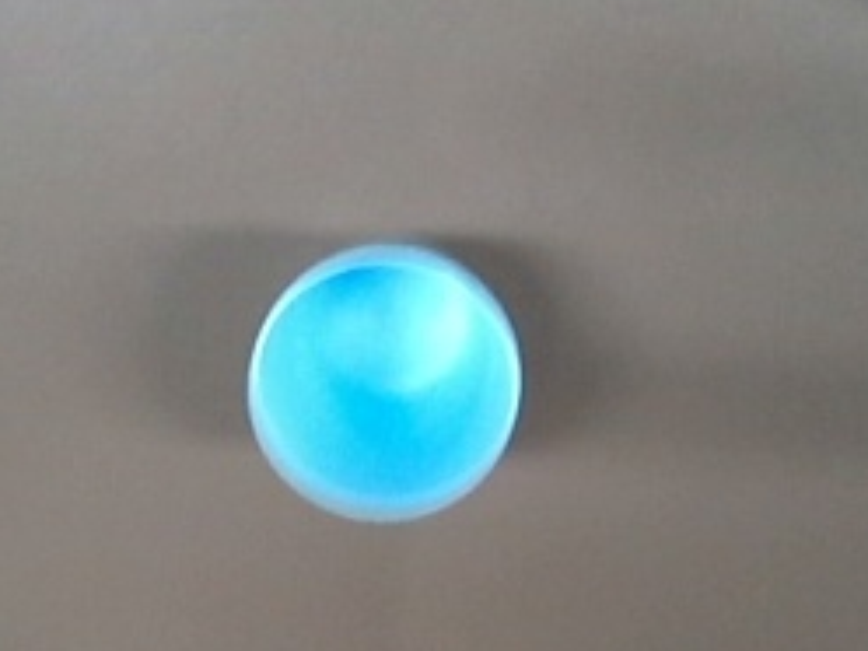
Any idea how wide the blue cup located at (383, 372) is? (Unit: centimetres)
8 cm.
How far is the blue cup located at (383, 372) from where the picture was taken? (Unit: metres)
0.46 m.
